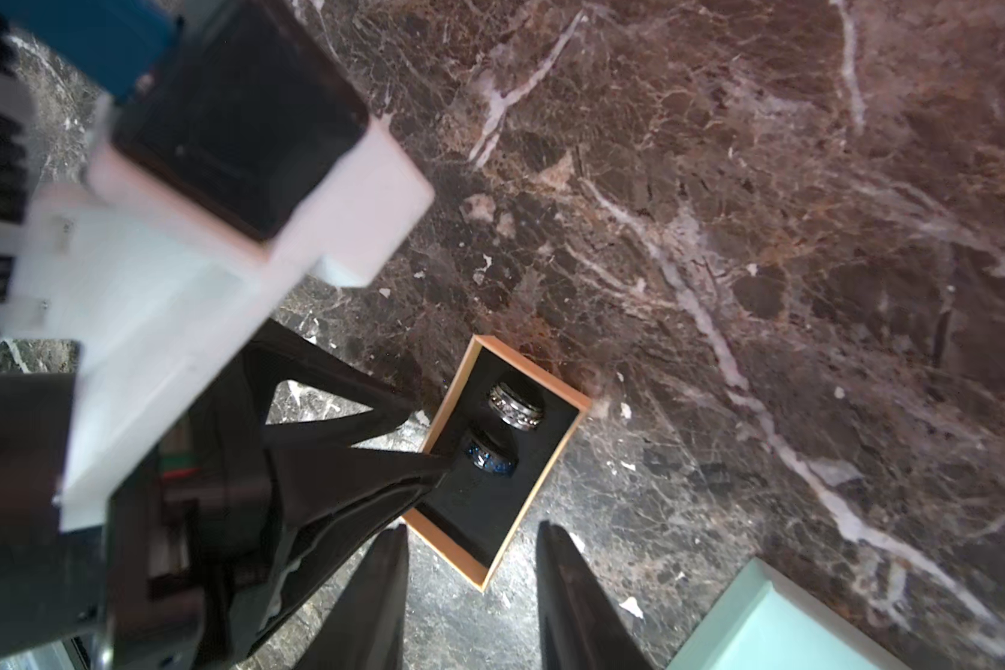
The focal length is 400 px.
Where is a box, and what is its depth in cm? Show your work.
Position in the image: (468, 516)
Endpoints: (431, 546), (535, 365)
Size in the image = √((535 - 431)² + (546 - 365)²) = 209 px
Real size ≈ 8.3 cm
Depth = focal length · real size / size in the image = 400 · 8.3 / 209 = 15.9 cm
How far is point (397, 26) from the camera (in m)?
0.195
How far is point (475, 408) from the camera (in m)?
0.167
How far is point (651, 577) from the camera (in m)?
0.150
